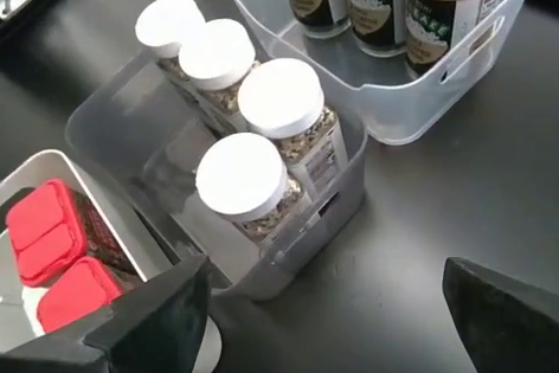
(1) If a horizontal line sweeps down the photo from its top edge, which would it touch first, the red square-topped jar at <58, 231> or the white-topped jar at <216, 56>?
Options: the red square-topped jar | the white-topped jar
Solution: the white-topped jar
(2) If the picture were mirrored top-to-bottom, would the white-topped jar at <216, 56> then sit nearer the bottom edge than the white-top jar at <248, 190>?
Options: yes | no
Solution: yes
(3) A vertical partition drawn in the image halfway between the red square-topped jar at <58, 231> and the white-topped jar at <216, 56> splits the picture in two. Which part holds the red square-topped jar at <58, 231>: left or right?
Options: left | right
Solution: left
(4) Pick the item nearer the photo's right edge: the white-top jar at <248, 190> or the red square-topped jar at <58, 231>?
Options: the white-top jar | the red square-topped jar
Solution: the white-top jar
